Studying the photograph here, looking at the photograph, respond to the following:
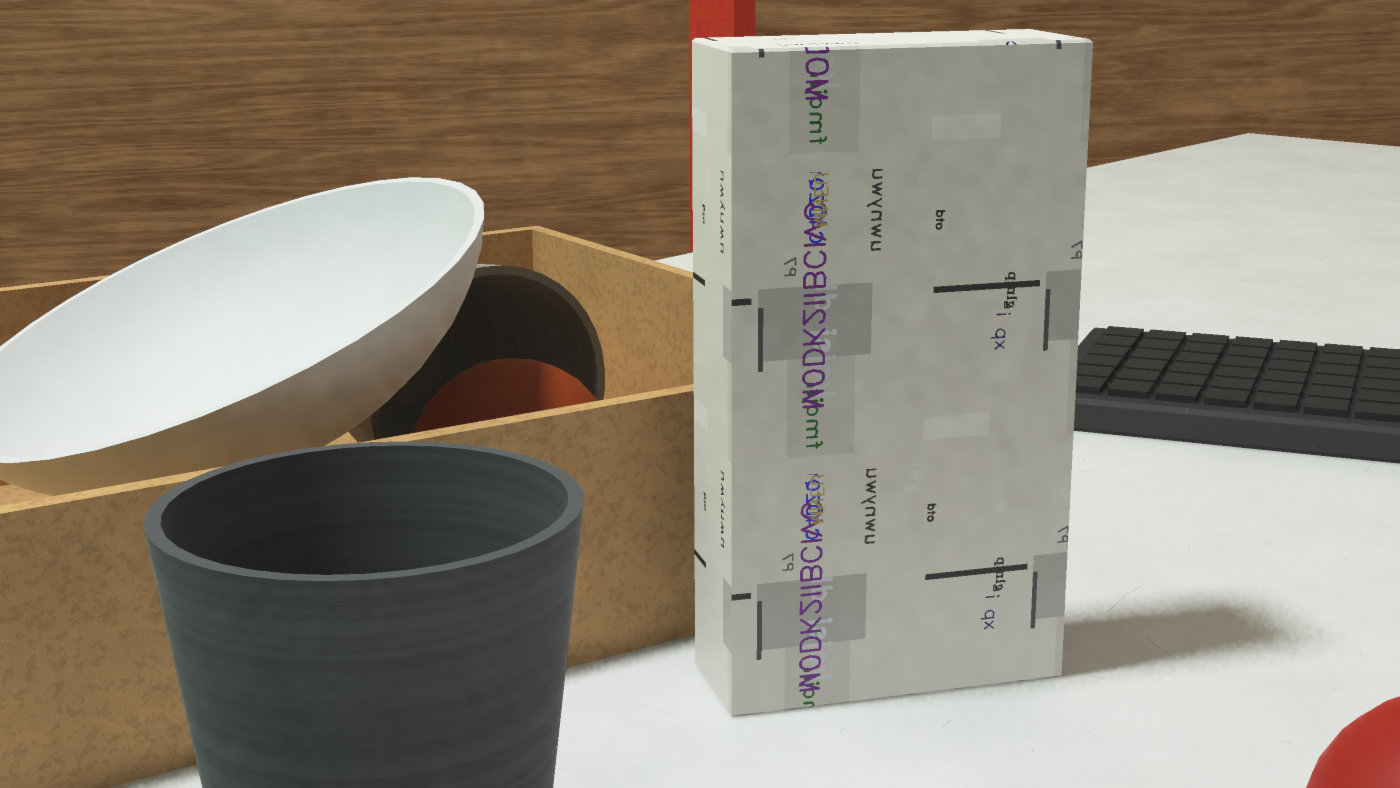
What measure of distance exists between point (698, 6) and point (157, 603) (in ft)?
5.514

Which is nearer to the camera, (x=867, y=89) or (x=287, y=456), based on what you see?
(x=287, y=456)

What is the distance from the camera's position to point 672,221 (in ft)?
11.587

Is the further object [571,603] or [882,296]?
[882,296]

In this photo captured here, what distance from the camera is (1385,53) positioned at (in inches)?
147.50

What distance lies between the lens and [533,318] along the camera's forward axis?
0.676 meters

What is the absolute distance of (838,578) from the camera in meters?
0.500

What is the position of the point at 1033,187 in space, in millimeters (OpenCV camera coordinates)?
(86, -53, 486)

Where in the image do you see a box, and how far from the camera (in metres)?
[884, 359], 0.487 metres

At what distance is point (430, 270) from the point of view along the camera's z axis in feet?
1.998

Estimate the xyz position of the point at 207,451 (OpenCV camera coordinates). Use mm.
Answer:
(-132, 15, 505)

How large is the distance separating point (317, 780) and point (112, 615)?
0.467 feet

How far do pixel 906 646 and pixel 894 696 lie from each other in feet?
0.049

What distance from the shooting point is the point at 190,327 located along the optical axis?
0.639 metres

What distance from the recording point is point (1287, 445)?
2.394ft

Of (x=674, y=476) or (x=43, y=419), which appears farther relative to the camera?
(x=43, y=419)

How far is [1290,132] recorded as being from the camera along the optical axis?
3.748 meters

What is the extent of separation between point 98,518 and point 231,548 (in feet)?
0.273
